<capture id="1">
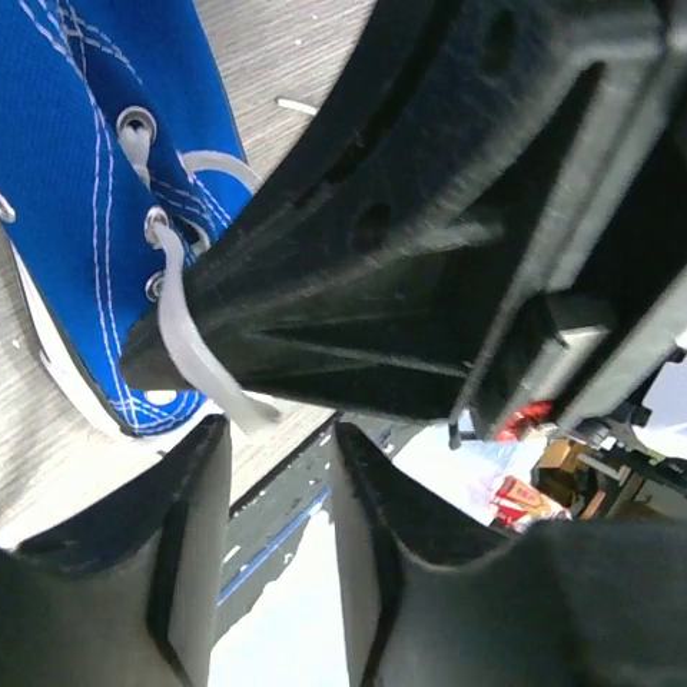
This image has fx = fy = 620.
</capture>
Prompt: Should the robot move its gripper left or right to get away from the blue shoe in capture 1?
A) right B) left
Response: A)

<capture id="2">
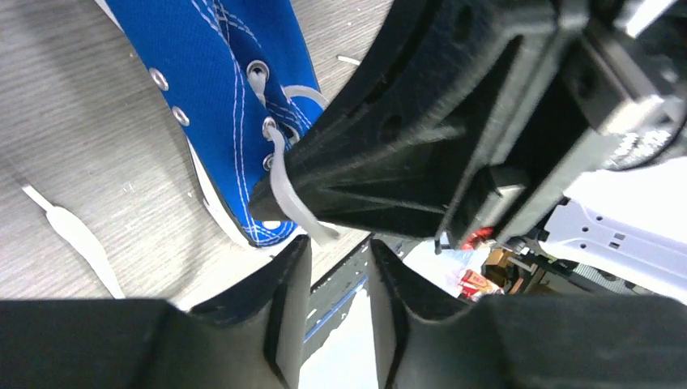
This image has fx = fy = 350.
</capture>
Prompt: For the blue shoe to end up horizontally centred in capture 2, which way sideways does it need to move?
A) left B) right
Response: B)

